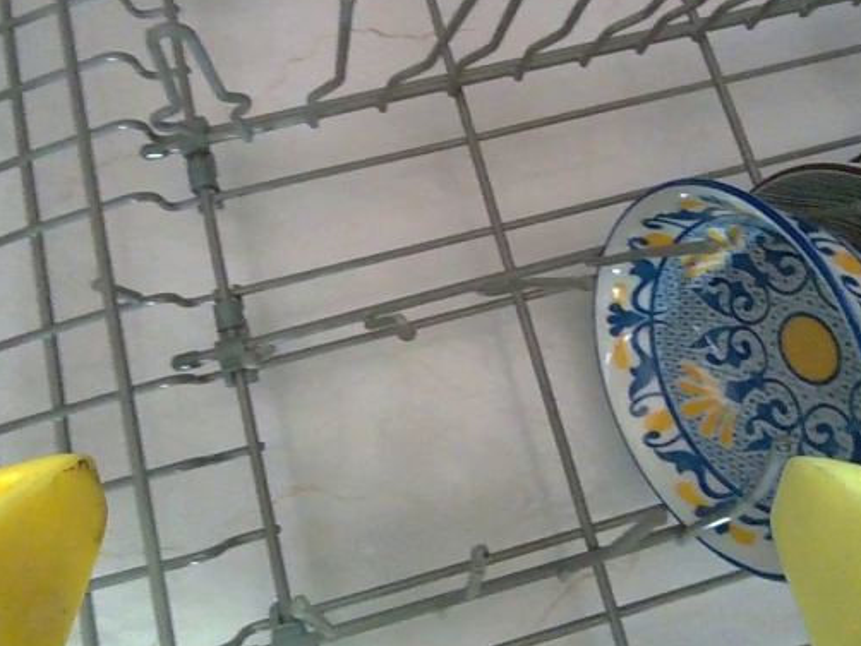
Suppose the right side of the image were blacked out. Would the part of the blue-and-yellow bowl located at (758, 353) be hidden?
yes

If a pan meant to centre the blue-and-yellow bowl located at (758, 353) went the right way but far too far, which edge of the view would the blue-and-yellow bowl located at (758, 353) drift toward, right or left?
left

